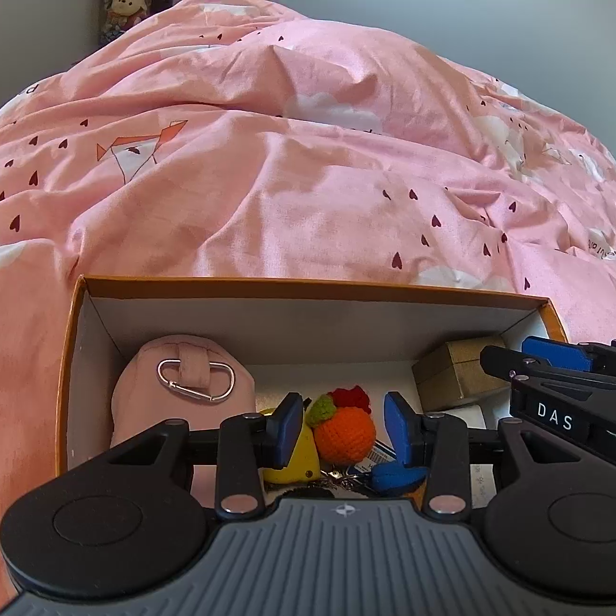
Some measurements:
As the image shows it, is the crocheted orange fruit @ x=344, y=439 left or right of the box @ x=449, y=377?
Left.
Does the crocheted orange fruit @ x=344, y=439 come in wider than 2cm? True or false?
True.
